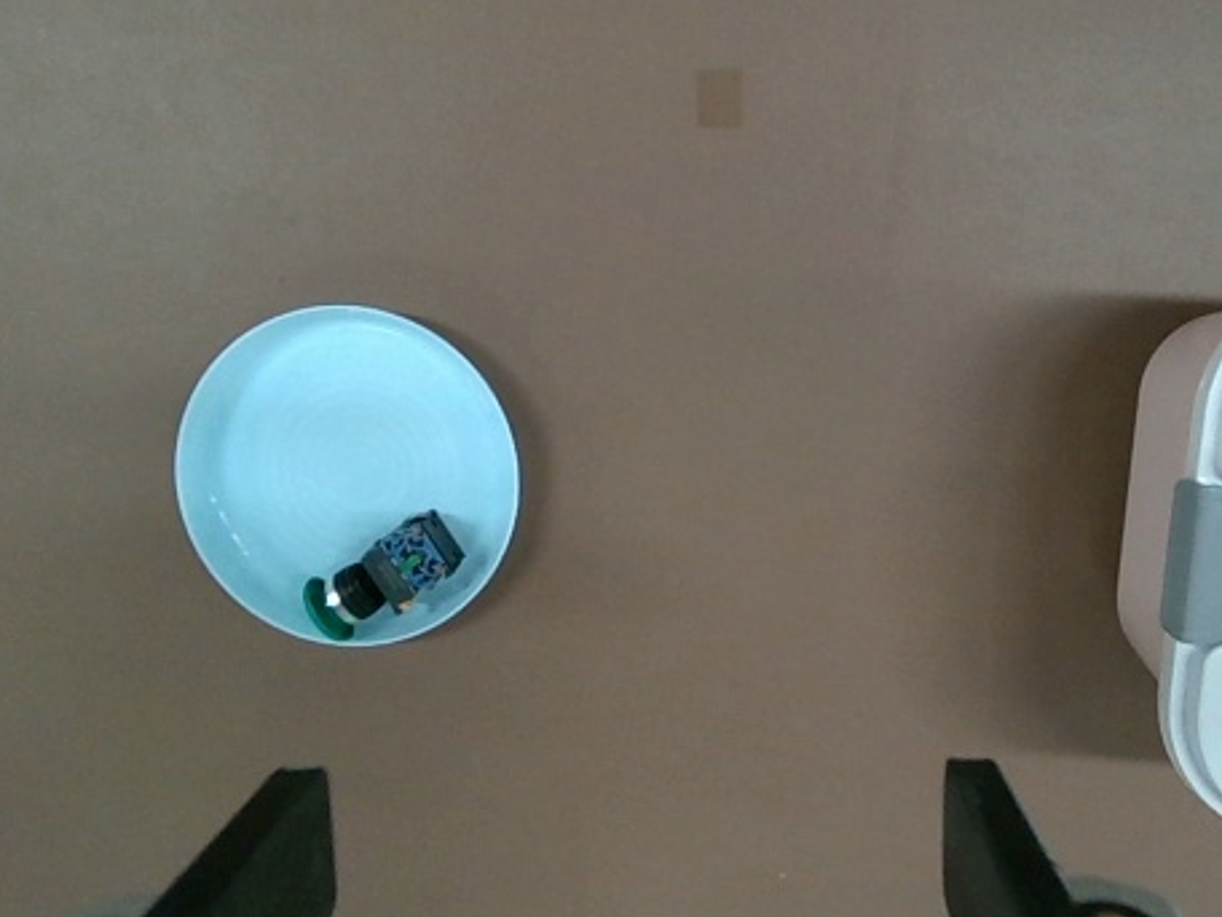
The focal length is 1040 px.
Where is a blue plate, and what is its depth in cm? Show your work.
Location: (336, 422)
Edges: (230, 592), (463, 359)
Size in pixels = sqrt((463 - 230)**2 + (592 - 359)**2) = 330 px
Real size ~ 18.3 cm
Depth = focal length * real size / size in pixels = 1040 * 18.3 / 330 = 57.7 cm
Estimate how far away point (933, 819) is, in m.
0.585
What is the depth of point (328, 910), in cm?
14.7
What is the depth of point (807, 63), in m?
0.534
